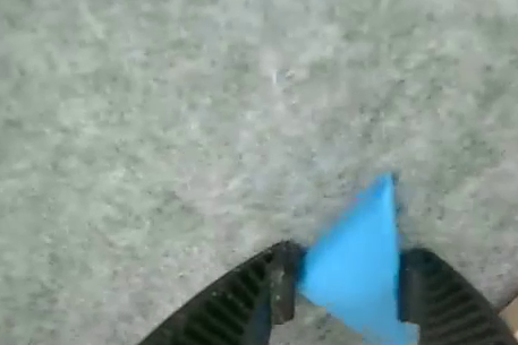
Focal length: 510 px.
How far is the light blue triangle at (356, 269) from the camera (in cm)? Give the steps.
Real size ≈ 2.4 cm
Edges: (299, 278), (399, 264)
Size in pixels = √((399 − 299)² + (278 − 264)²) = 101 px
Distance from the camera = focal length × real size ÷ size in pixels = 510 × 2.4 ÷ 101 = 12.1 cm
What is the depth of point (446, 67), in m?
0.10
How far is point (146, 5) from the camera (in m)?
0.10
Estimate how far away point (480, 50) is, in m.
0.10
